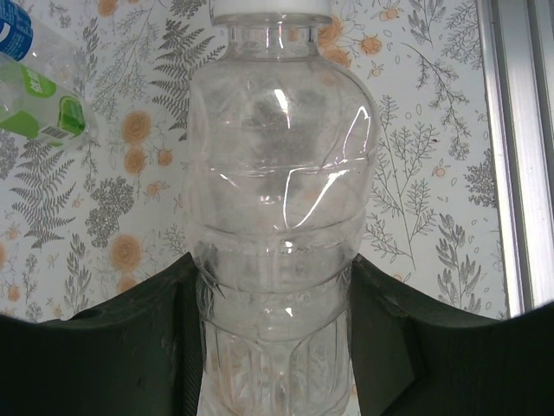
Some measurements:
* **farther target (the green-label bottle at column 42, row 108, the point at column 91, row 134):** the point at column 91, row 134
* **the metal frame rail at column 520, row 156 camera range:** 30.0 centimeters
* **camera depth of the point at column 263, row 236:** 8.7 centimeters
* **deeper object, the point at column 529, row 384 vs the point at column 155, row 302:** the point at column 155, row 302
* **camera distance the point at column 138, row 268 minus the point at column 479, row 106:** 6.3 centimeters
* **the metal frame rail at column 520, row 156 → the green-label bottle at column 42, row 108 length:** 45.9 centimeters
